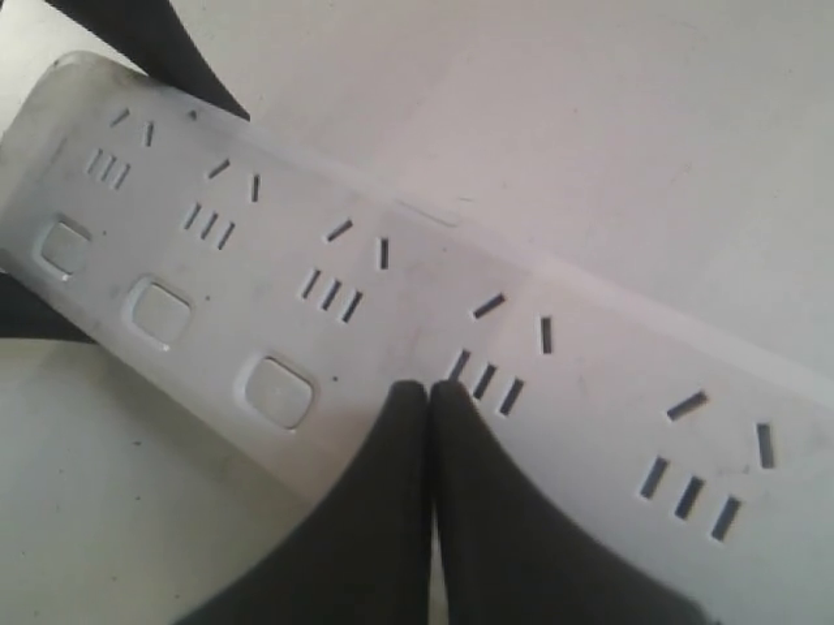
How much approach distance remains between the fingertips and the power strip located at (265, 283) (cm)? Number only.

3.7

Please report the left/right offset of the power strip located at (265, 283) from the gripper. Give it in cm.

3.3 left

